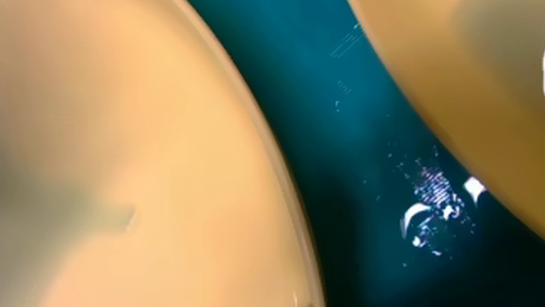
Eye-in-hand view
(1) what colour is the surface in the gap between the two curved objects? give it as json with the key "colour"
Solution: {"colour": "teal"}
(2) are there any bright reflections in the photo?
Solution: yes, there are some bright white glints on the right side.
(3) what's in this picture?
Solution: it's a blurry close-up of two smooth, curved objects, one pale cream and one yellowish, over a shiny dark teal surface with bright glints on it.
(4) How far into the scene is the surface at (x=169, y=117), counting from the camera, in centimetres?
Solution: 11.4
